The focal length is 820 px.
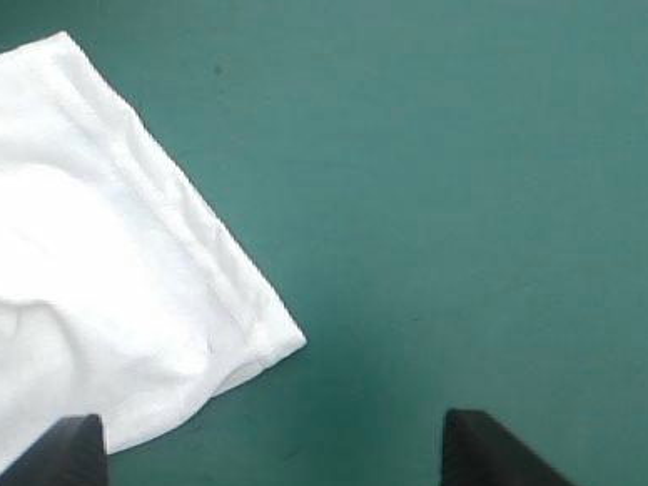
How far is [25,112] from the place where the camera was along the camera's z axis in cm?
32.7

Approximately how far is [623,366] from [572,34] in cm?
13.0

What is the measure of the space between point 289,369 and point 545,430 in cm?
9.9

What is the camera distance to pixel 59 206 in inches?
12.74

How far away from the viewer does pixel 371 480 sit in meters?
0.319

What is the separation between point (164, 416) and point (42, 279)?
0.073 metres

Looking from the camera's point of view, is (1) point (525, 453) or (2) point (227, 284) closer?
(1) point (525, 453)

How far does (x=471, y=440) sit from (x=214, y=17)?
0.265 metres

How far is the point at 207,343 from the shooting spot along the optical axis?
0.320 meters

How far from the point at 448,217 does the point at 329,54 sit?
81 millimetres

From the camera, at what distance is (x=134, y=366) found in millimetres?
317

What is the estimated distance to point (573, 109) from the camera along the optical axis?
334 millimetres

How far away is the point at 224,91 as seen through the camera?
1.093ft

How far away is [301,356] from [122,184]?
3.90 inches

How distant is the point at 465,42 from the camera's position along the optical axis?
336mm

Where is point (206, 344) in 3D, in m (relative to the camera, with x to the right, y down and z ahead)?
(-0.046, 0.040, 0.320)

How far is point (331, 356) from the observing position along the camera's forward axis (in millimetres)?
324

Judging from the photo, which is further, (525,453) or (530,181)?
(530,181)

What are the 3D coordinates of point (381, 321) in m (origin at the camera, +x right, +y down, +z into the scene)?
(0.022, 0.031, 0.325)

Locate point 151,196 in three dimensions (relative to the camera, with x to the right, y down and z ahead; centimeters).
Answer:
(-6.9, -1.9, 32.6)
